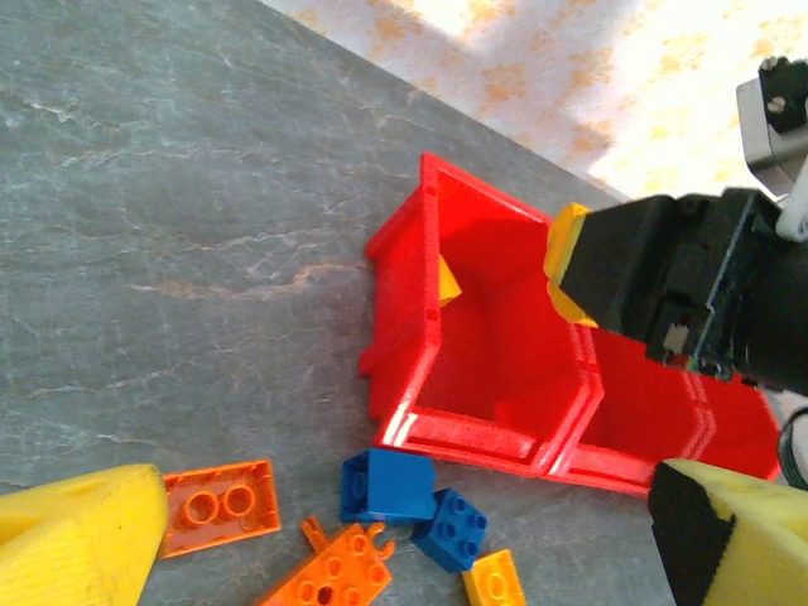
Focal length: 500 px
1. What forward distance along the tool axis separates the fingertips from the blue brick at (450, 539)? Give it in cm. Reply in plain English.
The along-axis distance from the fingertips to the blue brick at (450, 539) works out to 11.4 centimeters.
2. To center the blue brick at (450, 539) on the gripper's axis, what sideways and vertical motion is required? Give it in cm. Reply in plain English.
To line the gripper up with the blue brick at (450, 539) in its own frame, it should move 2.5 centimeters to the right and 15.6 centimeters down.
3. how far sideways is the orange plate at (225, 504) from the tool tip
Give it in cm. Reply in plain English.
Measured left/right from the fingertips, the orange plate at (225, 504) sits 7.7 centimeters to the left.
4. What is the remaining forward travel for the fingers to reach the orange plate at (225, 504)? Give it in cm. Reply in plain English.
Along where the gripper points, the separation between its tips and the orange plate at (225, 504) is 8.4 centimeters.
